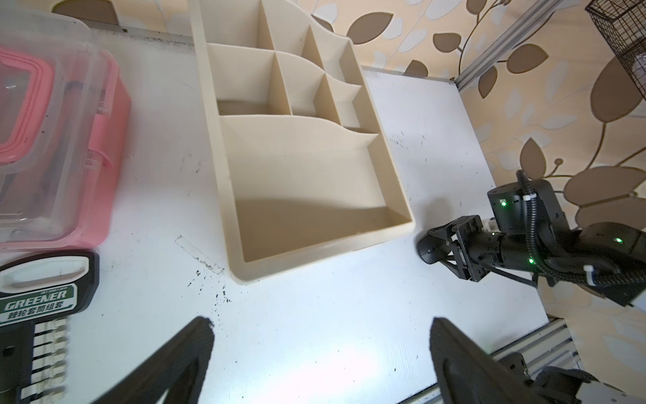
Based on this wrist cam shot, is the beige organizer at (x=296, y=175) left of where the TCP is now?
Yep
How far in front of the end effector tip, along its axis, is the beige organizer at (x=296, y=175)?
12.2 centimeters more.
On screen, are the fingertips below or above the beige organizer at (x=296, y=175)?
In the photo, the fingertips are below the beige organizer at (x=296, y=175).
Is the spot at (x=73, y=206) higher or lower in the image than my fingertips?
The spot at (x=73, y=206) is higher in the image.
